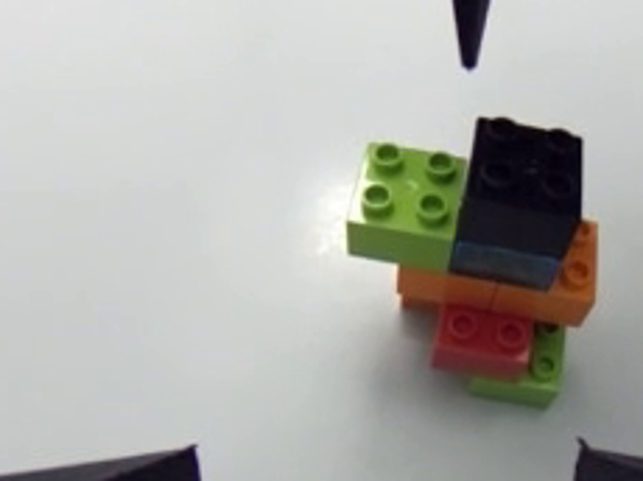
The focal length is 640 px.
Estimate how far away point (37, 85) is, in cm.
31.6
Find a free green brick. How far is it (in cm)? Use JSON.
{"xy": [415, 180], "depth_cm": 18.5}
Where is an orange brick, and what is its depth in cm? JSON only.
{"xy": [557, 306], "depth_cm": 19.4}
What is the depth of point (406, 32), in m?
0.331
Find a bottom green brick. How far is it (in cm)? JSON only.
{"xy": [532, 390], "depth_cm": 21.8}
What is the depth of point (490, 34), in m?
0.331
